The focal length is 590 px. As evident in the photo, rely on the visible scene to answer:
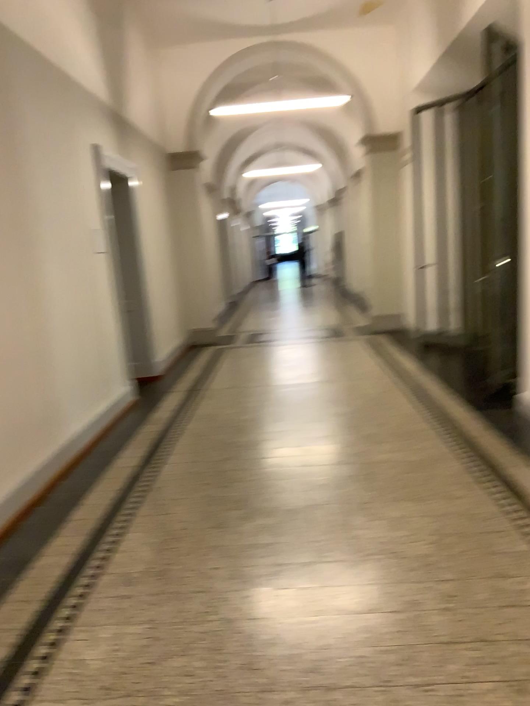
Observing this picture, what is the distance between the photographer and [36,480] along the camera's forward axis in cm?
372

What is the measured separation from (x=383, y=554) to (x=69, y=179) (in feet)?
12.1

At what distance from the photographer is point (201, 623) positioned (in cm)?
233

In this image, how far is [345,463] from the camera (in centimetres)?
391

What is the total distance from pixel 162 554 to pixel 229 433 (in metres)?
1.88

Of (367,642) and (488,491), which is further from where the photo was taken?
(488,491)

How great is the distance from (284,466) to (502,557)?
1.61 m

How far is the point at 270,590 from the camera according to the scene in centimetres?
250

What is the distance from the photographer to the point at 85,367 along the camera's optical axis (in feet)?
15.5

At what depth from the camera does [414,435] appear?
436cm

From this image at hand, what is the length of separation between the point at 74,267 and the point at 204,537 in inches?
101

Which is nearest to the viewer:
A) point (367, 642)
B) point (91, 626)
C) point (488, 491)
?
point (367, 642)

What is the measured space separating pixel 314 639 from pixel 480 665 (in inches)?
22.7

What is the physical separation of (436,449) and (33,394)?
2712 mm

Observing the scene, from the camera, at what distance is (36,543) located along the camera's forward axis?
10.3 ft

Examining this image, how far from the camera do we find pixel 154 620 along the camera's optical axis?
2371mm

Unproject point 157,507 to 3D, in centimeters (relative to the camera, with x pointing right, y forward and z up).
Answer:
(-63, 344, -91)

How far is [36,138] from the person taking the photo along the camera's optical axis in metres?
4.14

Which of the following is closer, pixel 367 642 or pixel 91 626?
pixel 367 642

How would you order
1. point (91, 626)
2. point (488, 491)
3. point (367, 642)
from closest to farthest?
point (367, 642)
point (91, 626)
point (488, 491)

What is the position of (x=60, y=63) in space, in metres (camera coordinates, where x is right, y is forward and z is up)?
(-1.65, 4.74, 2.32)

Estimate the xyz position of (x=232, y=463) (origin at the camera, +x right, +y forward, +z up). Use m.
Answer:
(-0.24, 4.06, -0.78)
